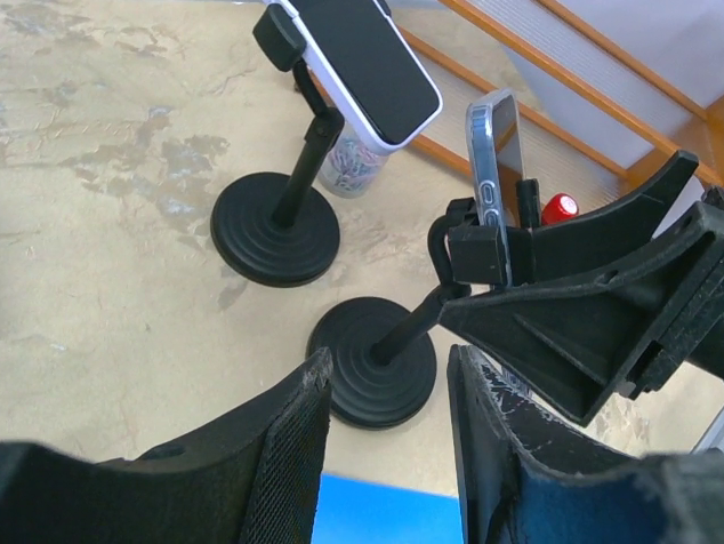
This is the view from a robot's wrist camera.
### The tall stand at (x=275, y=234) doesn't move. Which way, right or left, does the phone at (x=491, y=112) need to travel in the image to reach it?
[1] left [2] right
[1]

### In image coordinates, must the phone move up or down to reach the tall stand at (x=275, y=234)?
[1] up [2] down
[2]

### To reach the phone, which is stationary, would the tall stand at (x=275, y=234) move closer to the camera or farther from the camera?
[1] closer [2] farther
[1]

